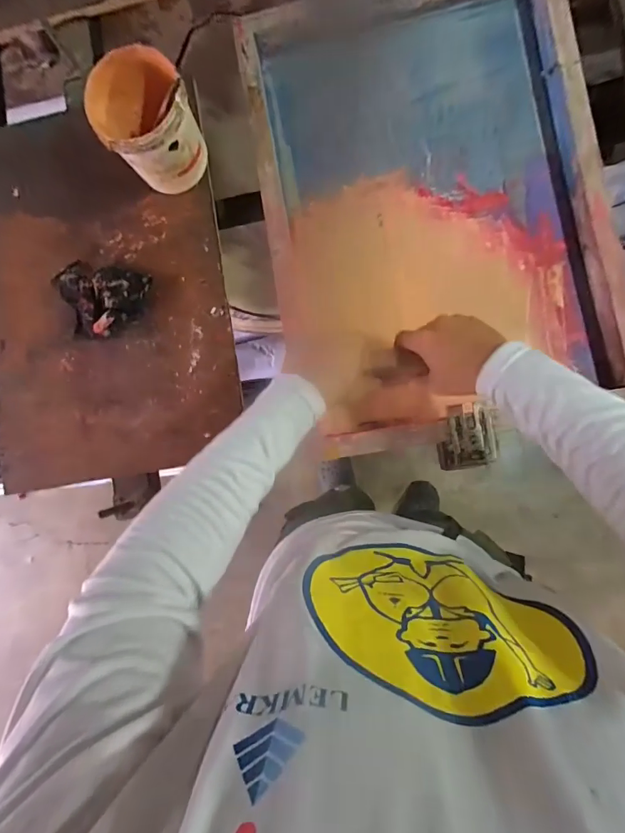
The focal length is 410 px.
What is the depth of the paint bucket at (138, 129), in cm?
58.2
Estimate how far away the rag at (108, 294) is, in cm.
62.0
